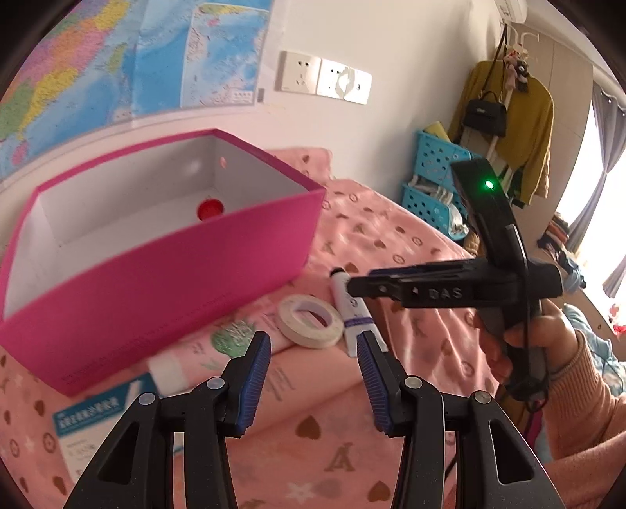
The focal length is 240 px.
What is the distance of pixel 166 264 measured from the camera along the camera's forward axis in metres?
0.128

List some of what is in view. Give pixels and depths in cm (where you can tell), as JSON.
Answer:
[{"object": "small black handbag", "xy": [485, 112], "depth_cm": 63.6}, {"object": "colourful wall map", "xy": [117, 59]}, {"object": "mustard-yellow garment", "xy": [528, 129]}]

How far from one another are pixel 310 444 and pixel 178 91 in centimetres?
44.6

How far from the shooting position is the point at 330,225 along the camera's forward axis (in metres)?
0.347

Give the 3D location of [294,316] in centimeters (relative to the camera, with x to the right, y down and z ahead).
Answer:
(-1.6, 3.5, 20.1)

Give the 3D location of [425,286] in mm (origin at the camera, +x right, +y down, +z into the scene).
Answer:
(76, 8, 151)

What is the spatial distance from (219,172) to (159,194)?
0.102 m

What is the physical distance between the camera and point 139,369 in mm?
151

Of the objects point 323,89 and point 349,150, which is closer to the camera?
point 323,89

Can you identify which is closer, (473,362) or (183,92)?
(473,362)

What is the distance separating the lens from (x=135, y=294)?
12.1 centimetres

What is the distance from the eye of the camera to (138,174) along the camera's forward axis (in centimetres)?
25.0

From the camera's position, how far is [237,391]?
0.074m

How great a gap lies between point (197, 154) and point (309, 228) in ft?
0.777

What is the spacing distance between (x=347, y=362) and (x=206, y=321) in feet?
0.408

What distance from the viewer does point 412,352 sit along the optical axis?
8.32 inches

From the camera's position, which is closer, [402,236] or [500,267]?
[500,267]

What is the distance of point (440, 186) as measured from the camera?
74.1 cm
